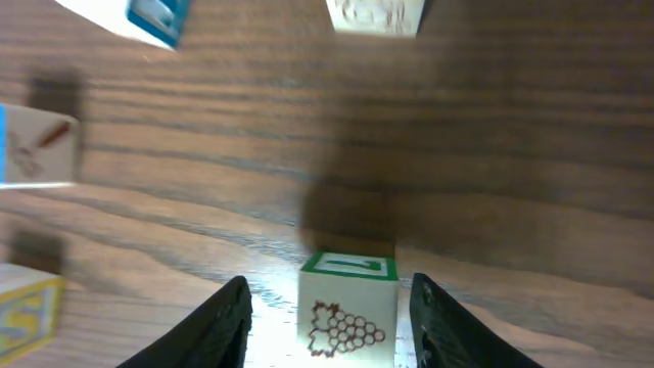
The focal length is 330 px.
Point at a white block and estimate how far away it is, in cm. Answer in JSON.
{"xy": [371, 16], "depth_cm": 10.9}
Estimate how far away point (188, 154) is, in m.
0.14
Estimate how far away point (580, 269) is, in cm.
11.4
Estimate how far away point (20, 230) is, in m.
0.15
